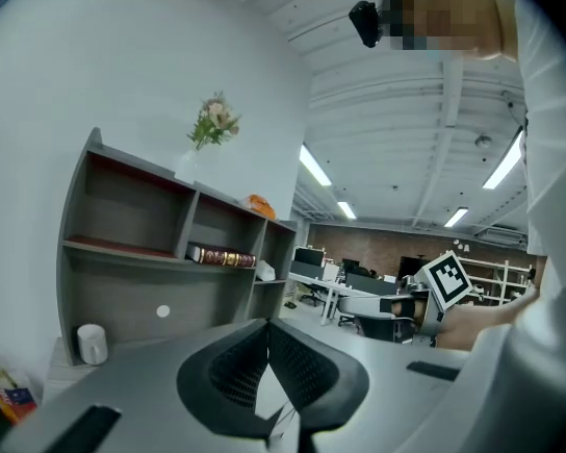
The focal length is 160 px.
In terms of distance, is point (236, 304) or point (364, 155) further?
point (364, 155)

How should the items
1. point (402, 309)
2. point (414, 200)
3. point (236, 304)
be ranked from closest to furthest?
1. point (402, 309)
2. point (236, 304)
3. point (414, 200)

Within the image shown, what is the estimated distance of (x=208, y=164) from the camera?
569 millimetres

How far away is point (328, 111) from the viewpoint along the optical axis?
5.885 ft

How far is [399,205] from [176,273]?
501.3cm

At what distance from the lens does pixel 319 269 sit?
2.829 meters

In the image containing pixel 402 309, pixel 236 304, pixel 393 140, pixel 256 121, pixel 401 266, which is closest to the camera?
pixel 402 309

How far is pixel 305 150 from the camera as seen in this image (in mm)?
2025

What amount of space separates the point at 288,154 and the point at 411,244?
559.7cm

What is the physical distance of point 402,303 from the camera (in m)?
0.169

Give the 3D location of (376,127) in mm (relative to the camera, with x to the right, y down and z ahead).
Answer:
(1274, -1349, 1819)

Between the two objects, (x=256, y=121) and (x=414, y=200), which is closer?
(x=256, y=121)

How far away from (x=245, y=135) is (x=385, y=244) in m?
5.574

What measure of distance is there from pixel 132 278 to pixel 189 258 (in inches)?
8.51

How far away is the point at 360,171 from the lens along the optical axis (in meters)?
2.933

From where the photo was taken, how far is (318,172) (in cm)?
249.8

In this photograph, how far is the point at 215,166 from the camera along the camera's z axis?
1.957 ft

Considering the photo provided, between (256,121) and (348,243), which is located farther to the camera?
(348,243)

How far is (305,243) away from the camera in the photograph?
543.4cm

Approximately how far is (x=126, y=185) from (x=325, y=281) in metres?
2.852

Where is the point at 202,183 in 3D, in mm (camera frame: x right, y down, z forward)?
(-309, -170, 555)

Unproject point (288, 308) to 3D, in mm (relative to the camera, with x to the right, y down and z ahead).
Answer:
(141, 1732, 3059)

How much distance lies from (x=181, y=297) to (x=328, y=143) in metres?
2.754
